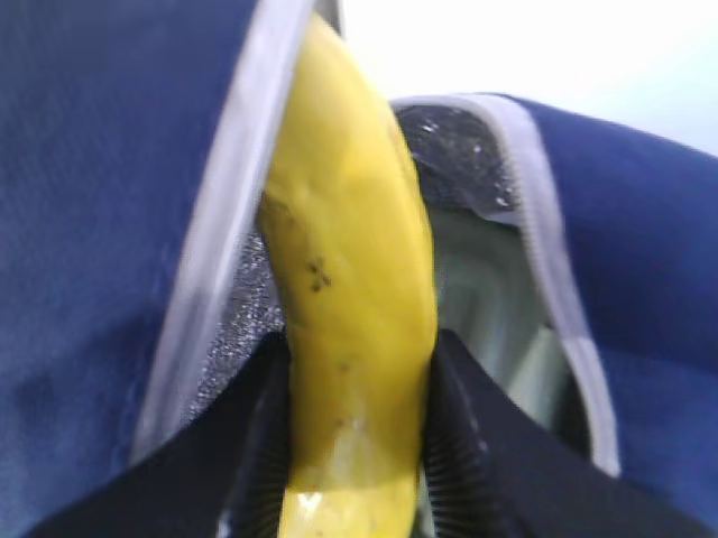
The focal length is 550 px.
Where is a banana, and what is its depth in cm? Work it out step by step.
Position in the image: (342, 213)
Edge pixels: (277, 282), (432, 272)
Size in the image = √((432 - 277)² + (282 - 272)²) = 155 px
Real size ≈ 2.8 cm
Depth = focal length · real size / size in the image = 550 · 2.8 / 155 = 9.9 cm
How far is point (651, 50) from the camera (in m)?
0.231
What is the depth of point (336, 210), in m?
0.091
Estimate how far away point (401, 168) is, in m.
0.094
